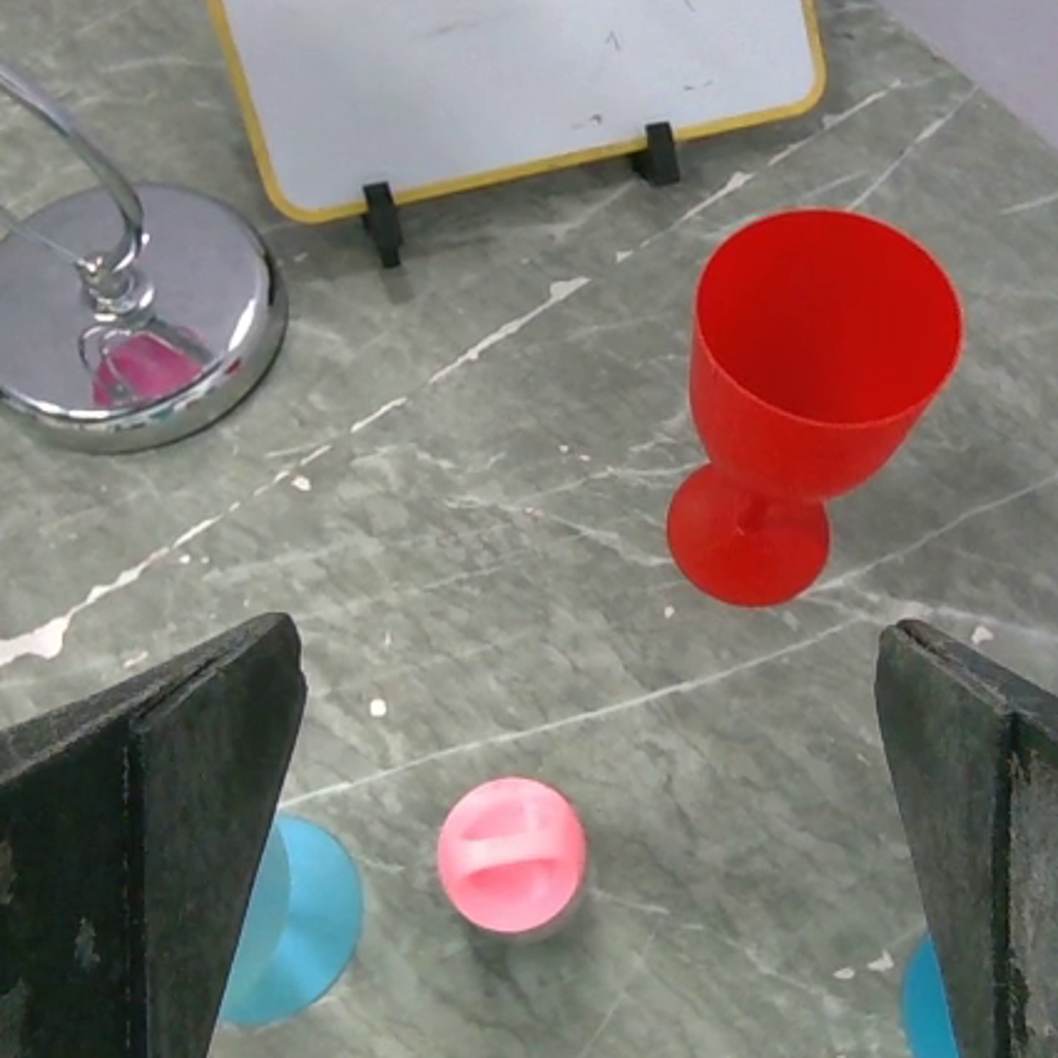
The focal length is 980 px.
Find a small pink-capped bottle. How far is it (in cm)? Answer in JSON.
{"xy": [511, 850], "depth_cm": 26.5}
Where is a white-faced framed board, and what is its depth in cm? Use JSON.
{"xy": [434, 63], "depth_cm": 47.9}
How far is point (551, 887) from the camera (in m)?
0.27
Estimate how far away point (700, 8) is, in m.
0.51
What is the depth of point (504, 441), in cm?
46.3
